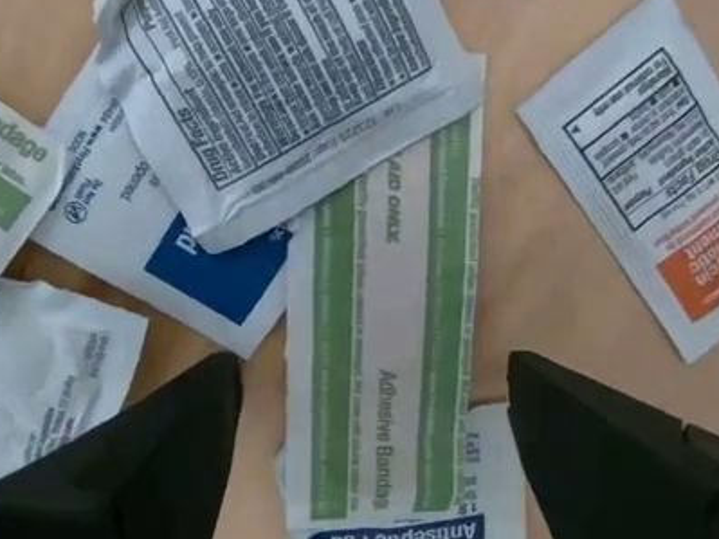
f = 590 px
As viewed by the camera, the gripper fingers sit, relative to the orange-print packet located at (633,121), on the left.
The vertical direction in the image that takes the gripper toward the orange-print packet is up.
